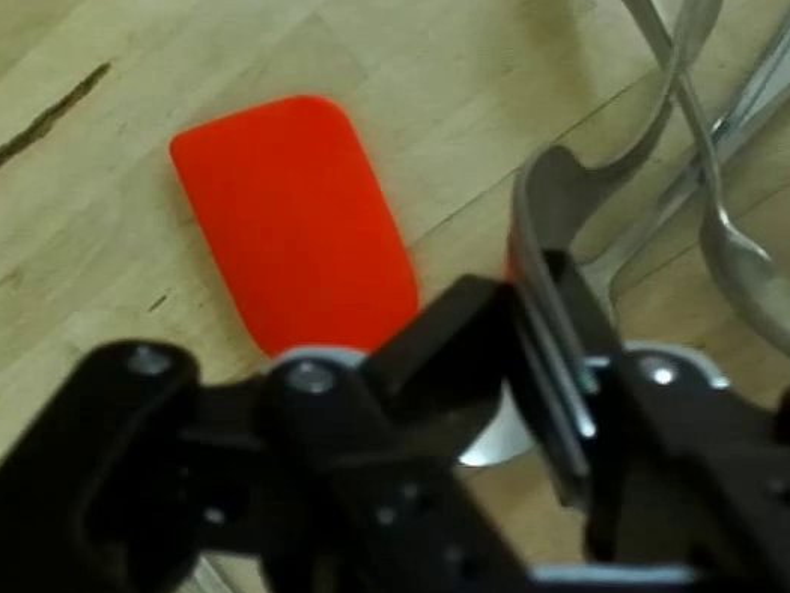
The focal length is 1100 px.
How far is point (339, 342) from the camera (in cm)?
33.1
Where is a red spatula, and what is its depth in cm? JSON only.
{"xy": [300, 226], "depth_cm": 32.5}
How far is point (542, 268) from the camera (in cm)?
15.7
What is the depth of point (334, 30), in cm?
31.2
